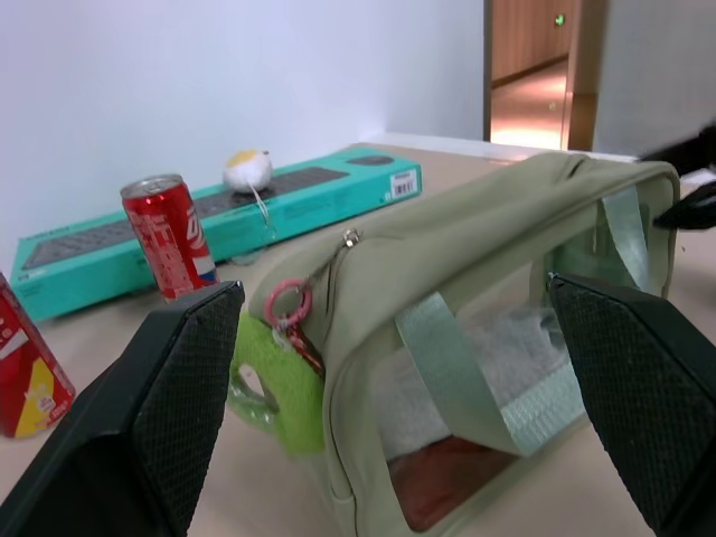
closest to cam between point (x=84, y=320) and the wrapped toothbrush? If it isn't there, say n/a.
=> n/a
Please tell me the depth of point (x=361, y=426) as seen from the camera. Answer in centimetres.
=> Approximately 16.9 cm.
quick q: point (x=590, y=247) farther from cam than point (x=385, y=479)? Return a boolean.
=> true
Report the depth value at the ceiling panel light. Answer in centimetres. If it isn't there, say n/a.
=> n/a
